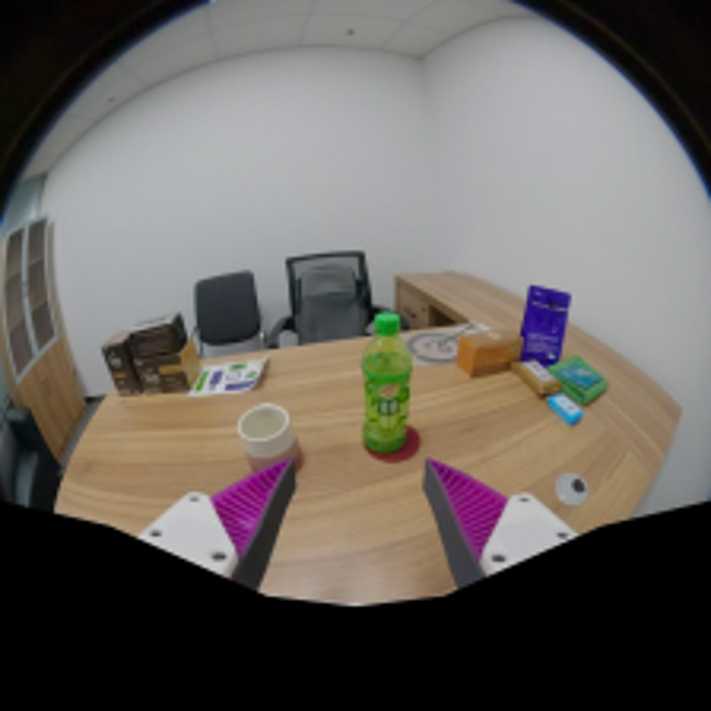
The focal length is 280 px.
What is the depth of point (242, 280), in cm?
143.8
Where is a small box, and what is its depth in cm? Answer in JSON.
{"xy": [484, 350], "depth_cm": 52.1}
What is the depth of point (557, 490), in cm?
27.7
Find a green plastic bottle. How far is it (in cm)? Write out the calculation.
Pixel: (385, 363)
Endpoints: (366, 382), (407, 382)
Apparent span = 407 − 366 = 41 px
True span ≈ 5.0 cm
Distance = focal length × true span / apparent span = 280 × 5.0 / 41 = 34.1 cm
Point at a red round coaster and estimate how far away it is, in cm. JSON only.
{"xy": [411, 449], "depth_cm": 39.4}
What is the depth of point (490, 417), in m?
0.439
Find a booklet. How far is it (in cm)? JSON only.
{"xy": [239, 376], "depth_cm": 59.2}
